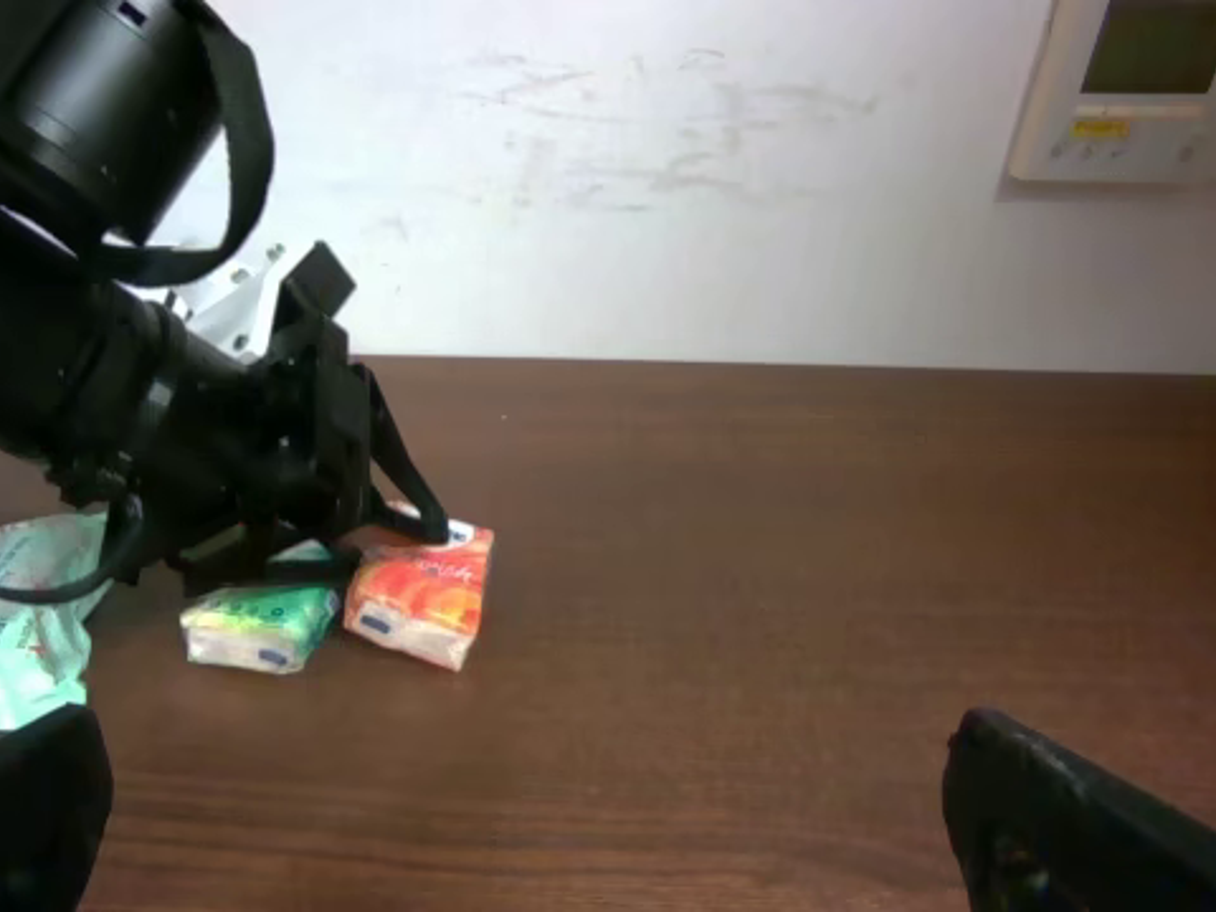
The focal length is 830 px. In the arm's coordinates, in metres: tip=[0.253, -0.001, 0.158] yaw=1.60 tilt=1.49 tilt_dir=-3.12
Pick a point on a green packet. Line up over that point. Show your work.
Green packet: pixel (254, 629)
Spot straight below the gripper: below the picture
Gap right in the picture ≈ -0.102 m
Gap up in the picture ≈ 0.183 m
Picture right, in the arm's axes = (cos(yaw), sin(yaw)) = (cos(1.60), sin(1.60)) = (-0.029, 1.000)
Picture up, in the arm's axes = (-sin(yaw), cos(yaw)) = (-1.000, -0.029)
Move = gap right × picture right + gap up × picture up = -0.102 × (-0.029, 1.000) + 0.183 × (-1.000, -0.029) = (-0.180, -0.107) m
Goal = tip + move = (0.253, -0.001) + (-0.180, -0.107) = (0.073, -0.108) m
Distance to move = √((-0.180)² + (-0.107)²) = 0.209 m
Lined up before the move (within 0.02 m)? 0.209 ≥ 0.02, so no
